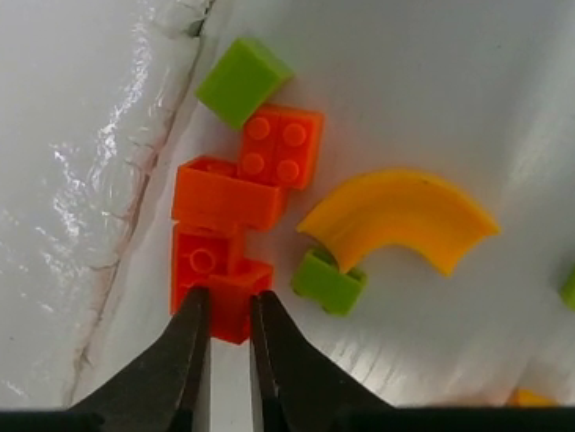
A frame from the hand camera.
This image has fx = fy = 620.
(1) If this photo is mirrored horizontally, which side of the yellow arch @ (417, 211) will the small green brick @ (247, 76) be on, right or left?
[a] right [b] left
Solution: [a]
(2) In the camera's view, should the gripper head left or right to get from the red lego brick @ (219, 201) to the yellow arch @ (417, 211)?
[a] left [b] right
Solution: [b]
(3) If the photo is revealed on screen with an upward wipe, which of the small green brick @ (247, 76) or the yellow arch @ (417, 211) shows up first?
[a] the yellow arch [b] the small green brick
Solution: [a]
(4) If you index the photo as a matrix with rows counted from the top, does the small green brick @ (247, 76) sit in a later row than the yellow arch @ (417, 211)?
[a] no [b] yes
Solution: [a]
